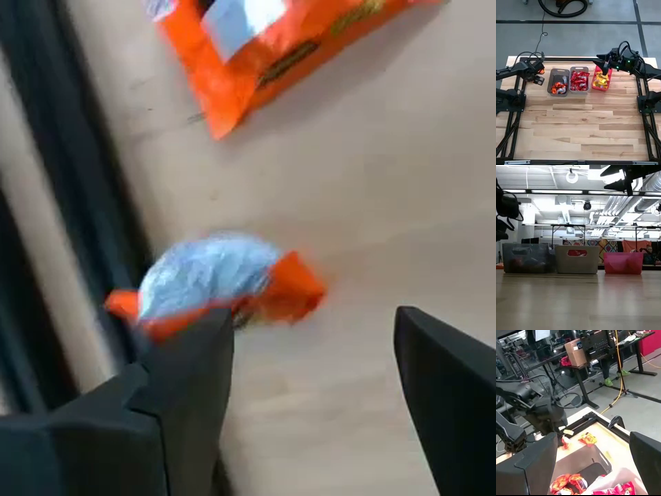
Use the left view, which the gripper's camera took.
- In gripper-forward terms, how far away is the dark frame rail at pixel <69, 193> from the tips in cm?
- The dark frame rail at pixel <69, 193>: 6.0 centimetres.
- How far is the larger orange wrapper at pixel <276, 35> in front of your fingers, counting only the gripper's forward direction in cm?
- Something like 5.0 centimetres.
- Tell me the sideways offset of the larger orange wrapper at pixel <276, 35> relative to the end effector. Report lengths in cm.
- 1.1 centimetres left.
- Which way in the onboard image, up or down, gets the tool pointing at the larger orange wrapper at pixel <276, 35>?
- It has to go up to point at the larger orange wrapper at pixel <276, 35>.
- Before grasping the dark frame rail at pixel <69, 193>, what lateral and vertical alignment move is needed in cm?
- Shift it 8.5 centimetres left and 2.0 centimetres up.
